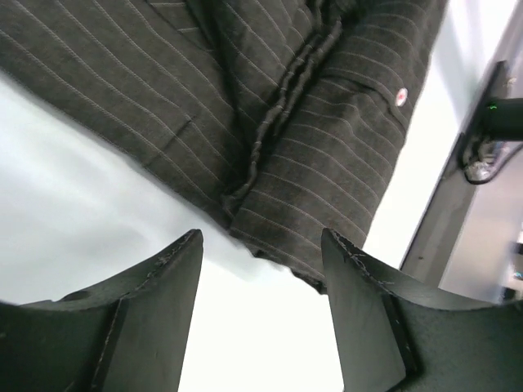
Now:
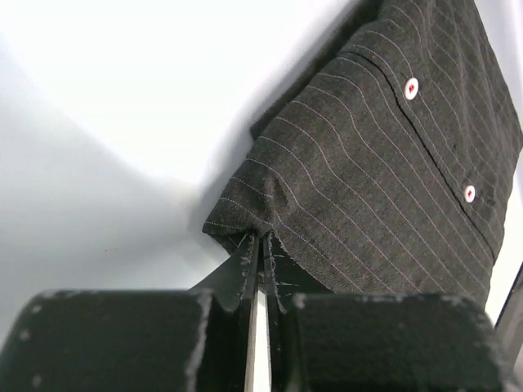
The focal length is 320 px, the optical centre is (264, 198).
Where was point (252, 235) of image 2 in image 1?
on the gripper
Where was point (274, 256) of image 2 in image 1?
on the gripper
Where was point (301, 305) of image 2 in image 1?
on the gripper
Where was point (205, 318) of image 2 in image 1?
on the gripper
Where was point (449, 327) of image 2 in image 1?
on the gripper
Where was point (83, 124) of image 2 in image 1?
out of view
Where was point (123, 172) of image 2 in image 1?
out of view
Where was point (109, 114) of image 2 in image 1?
out of view
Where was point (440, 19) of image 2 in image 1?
out of view
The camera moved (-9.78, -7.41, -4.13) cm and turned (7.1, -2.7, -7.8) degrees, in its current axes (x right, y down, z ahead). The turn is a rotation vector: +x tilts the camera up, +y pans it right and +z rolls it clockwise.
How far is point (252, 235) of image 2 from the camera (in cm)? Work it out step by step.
Same point in image 1: it moves with the camera, so can't triangulate
Depth: about 13.2 cm
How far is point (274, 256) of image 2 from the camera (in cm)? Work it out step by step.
Same point in image 1: it moves with the camera, so can't triangulate
Depth: about 10.5 cm
